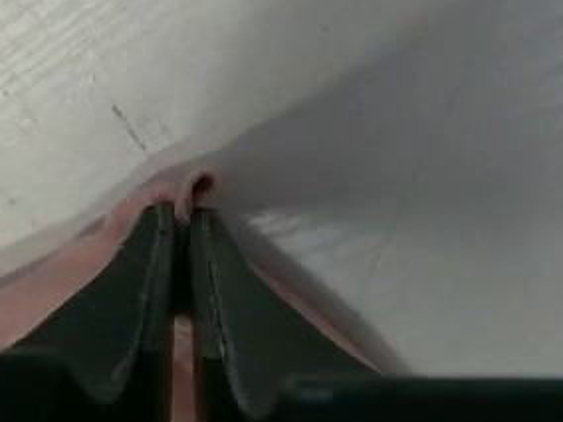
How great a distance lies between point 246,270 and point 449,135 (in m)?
0.051

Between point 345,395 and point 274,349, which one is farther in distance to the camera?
point 274,349

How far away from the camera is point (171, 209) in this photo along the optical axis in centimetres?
14.3

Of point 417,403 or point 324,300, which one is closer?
point 417,403

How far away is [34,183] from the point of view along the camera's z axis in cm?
16.5

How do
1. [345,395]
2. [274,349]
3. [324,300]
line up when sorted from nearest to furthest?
1. [345,395]
2. [274,349]
3. [324,300]

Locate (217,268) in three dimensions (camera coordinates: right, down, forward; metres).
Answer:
(-0.009, 0.008, 0.109)

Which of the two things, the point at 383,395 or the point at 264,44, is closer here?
the point at 383,395

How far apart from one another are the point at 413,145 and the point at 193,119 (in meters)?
0.041

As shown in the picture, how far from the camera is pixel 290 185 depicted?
5.96 inches

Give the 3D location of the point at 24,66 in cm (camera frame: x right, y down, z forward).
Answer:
(-5.2, -2.9, 15.1)

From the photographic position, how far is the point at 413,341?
16.3 centimetres

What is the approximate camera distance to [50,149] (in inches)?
6.29

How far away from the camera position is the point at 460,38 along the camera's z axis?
131mm

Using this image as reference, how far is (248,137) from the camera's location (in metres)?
0.148

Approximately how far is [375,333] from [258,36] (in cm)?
6.6

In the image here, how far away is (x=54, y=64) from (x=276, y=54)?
0.149ft

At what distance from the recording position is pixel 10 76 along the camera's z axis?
0.153 meters

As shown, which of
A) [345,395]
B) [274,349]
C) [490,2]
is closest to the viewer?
[345,395]

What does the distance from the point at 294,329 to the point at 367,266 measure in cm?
6.9

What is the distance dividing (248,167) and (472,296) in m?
0.049

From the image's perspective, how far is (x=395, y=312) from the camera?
0.526 feet

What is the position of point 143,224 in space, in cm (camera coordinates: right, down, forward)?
(-2.3, 0.2, 13.0)
